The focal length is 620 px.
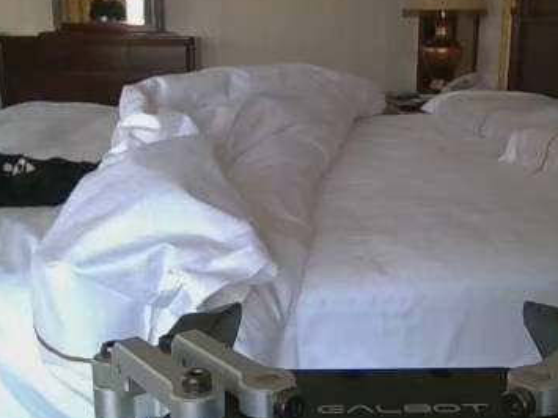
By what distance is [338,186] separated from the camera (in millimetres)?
1411

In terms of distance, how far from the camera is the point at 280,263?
912 millimetres

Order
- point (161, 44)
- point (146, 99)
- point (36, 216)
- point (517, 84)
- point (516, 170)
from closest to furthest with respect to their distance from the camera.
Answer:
point (146, 99)
point (36, 216)
point (516, 170)
point (517, 84)
point (161, 44)

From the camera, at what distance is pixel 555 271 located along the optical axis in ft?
3.095

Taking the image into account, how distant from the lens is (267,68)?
1353 mm

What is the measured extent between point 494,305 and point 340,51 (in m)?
3.652

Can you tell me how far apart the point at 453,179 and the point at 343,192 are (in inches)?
11.66

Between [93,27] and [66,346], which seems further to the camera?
[93,27]

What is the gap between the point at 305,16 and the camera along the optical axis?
4289 mm

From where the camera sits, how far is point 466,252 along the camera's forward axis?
0.989m

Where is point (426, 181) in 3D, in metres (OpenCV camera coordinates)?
(0.349, -0.065, 1.437)

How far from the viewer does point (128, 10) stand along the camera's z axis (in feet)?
13.754

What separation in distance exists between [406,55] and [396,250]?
367.2cm

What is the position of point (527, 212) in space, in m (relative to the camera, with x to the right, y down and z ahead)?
(0.480, 0.008, 1.158)

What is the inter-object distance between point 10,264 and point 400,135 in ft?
4.699

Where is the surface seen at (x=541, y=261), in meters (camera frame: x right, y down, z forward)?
(0.419, 0.085, 0.958)

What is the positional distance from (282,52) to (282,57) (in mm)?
33

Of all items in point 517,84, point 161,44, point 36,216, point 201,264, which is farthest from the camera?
point 161,44

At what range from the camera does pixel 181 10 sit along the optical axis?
4241 mm

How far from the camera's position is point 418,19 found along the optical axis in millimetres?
4326

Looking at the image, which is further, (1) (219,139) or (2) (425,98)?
(2) (425,98)

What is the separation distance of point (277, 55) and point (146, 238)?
3.892 m

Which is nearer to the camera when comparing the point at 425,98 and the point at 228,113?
the point at 228,113
